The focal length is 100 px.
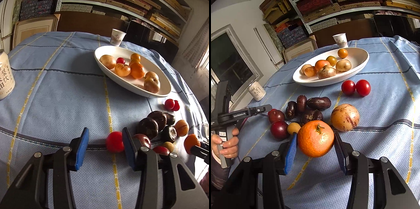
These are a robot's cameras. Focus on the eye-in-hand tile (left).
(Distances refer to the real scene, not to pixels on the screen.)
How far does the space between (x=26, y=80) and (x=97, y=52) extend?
198 mm

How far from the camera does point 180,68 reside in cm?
120.6

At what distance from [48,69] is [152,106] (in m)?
0.270

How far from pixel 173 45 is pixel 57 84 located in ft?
5.649

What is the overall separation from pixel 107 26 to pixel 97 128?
4.188ft

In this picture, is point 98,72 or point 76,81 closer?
point 76,81

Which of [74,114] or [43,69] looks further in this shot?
[43,69]

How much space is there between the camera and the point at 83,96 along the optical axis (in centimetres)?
18.2

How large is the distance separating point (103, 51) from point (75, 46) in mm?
122

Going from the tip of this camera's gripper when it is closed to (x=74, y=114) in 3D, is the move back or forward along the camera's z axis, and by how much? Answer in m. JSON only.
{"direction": "forward", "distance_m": 0.026}

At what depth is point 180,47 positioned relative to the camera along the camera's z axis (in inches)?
42.60

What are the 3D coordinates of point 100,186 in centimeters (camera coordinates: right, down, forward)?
(-0.5, 10.7, 9.6)

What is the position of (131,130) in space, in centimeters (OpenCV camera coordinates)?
(4.8, 4.6, 16.6)

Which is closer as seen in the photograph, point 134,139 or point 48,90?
point 134,139

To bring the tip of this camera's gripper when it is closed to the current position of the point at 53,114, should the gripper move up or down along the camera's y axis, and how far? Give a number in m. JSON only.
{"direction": "up", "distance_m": 0.021}

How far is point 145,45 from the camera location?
1.099m

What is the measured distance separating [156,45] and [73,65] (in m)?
1.417

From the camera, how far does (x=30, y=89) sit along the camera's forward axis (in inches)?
6.17

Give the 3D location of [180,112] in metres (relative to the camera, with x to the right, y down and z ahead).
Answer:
(0.251, 0.025, 0.253)

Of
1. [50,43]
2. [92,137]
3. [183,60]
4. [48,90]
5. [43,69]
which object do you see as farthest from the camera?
[183,60]

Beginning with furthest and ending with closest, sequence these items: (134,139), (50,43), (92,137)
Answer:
1. (50,43)
2. (92,137)
3. (134,139)

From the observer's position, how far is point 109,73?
19.6 centimetres

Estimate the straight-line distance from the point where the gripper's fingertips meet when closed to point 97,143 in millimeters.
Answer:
24

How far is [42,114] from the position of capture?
138 millimetres

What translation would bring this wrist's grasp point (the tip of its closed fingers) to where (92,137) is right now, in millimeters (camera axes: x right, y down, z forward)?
(-19, 12, 11)

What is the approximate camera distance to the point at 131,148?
0.080 metres

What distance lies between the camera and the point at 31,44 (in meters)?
0.268
